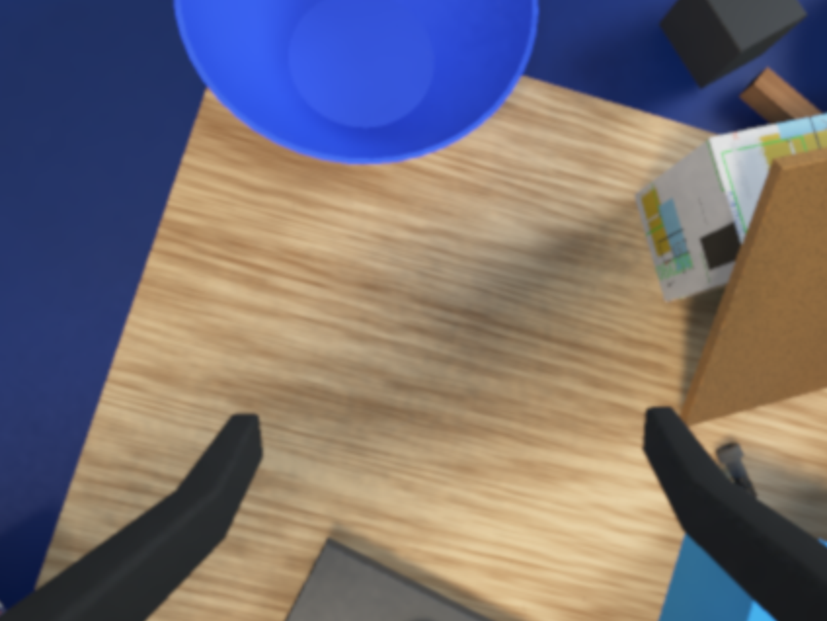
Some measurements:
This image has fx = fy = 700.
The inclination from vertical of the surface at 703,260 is 0 deg.
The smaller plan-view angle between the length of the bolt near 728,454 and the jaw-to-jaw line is 67 deg.
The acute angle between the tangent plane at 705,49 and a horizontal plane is 90 deg.
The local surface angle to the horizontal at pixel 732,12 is 1 deg.
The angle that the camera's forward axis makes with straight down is 8 deg.
